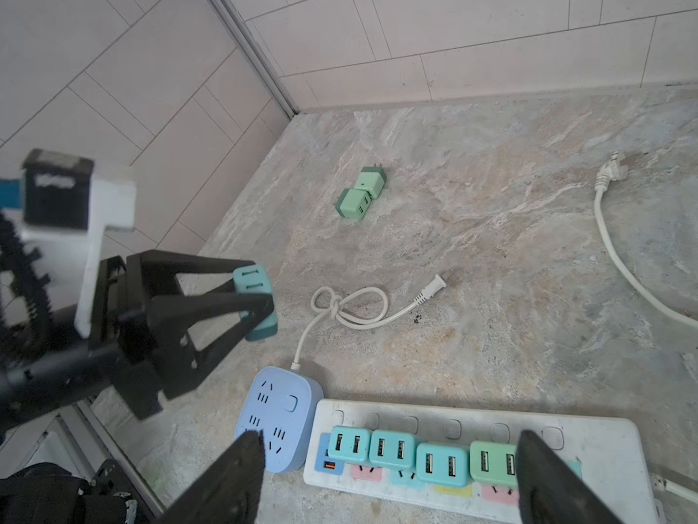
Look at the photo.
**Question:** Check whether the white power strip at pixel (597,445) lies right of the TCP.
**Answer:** yes

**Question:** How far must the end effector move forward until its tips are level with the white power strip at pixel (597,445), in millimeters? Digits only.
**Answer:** 110

